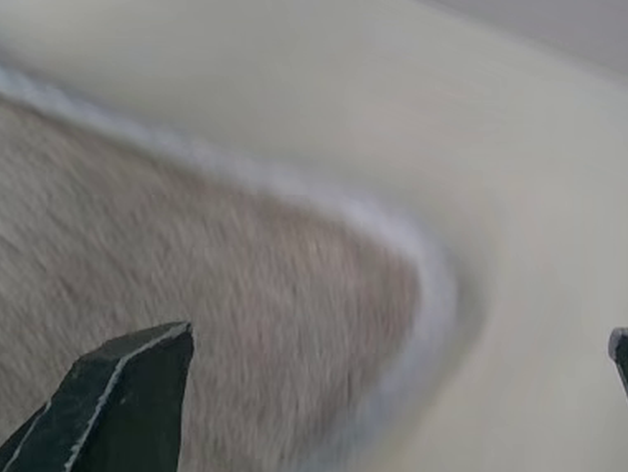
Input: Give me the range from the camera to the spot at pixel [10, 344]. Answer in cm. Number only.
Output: 14.7
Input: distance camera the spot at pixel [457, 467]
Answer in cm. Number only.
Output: 13.8
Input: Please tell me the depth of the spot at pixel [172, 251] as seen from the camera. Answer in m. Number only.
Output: 0.162
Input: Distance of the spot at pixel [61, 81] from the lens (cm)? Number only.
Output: 19.1
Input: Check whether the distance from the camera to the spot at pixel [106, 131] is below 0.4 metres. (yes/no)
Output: yes
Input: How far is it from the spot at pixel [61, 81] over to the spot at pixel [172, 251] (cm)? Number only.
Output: 6.7
